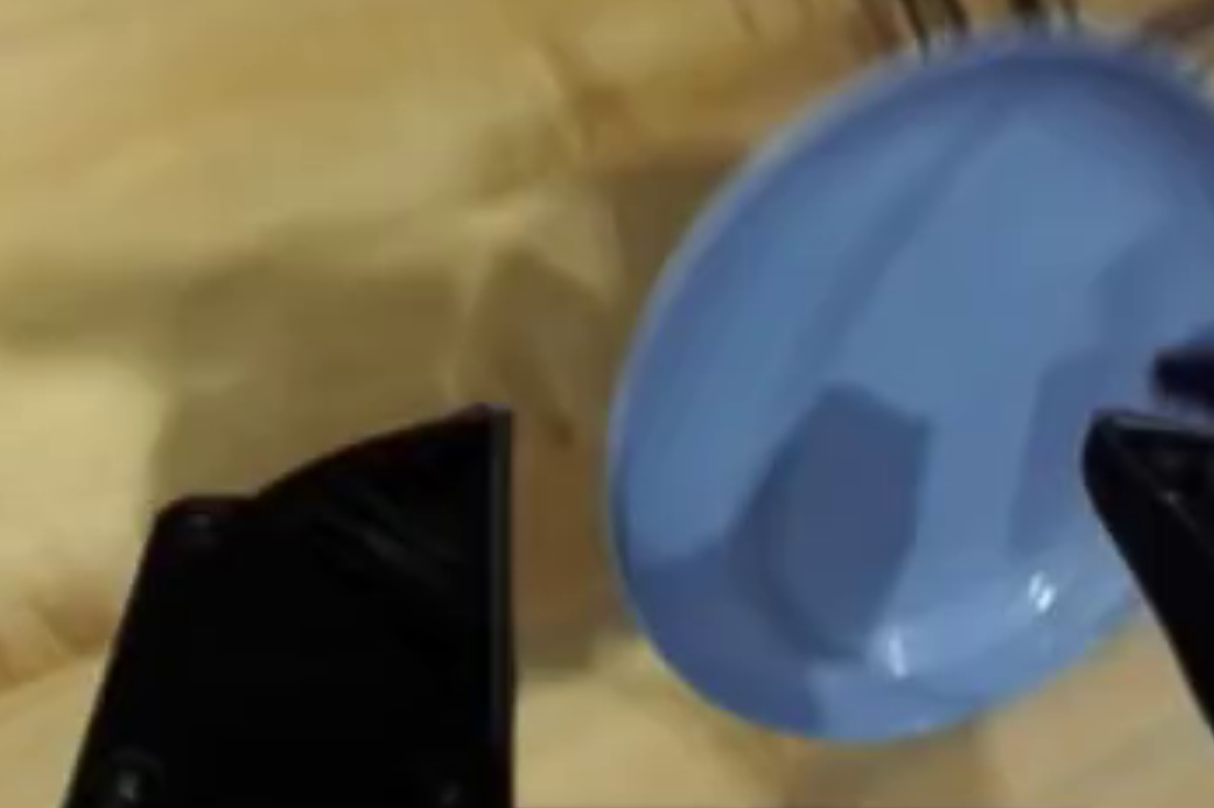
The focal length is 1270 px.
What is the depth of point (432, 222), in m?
0.44
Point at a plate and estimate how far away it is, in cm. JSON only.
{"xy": [942, 379], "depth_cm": 30.5}
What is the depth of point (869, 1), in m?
0.50
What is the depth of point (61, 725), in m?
0.40
